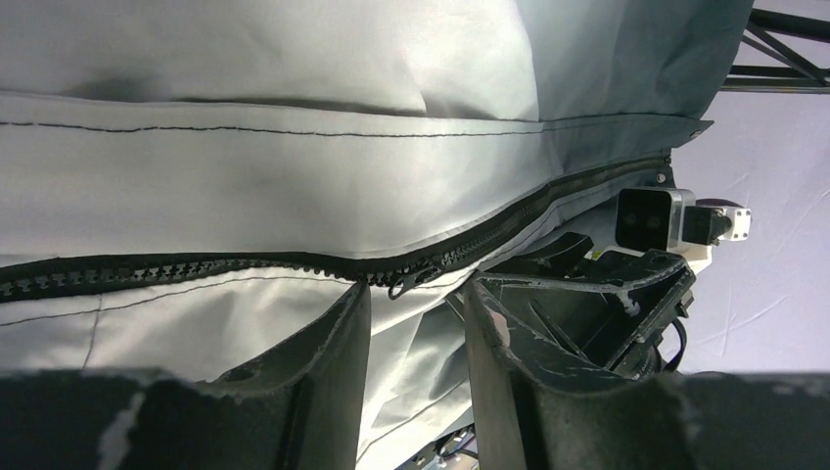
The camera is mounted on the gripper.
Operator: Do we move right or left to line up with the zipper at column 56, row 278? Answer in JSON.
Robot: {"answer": "left"}
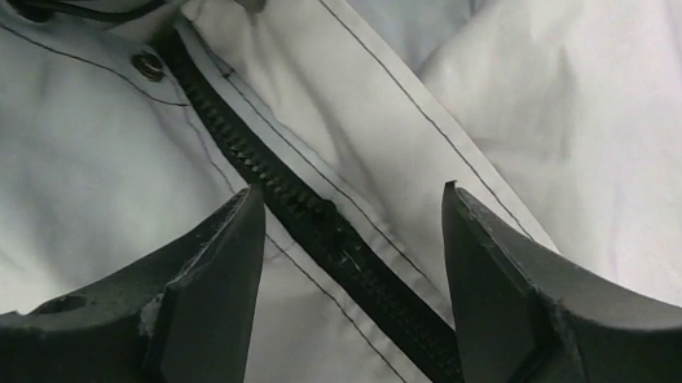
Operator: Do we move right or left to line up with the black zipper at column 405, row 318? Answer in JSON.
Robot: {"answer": "right"}
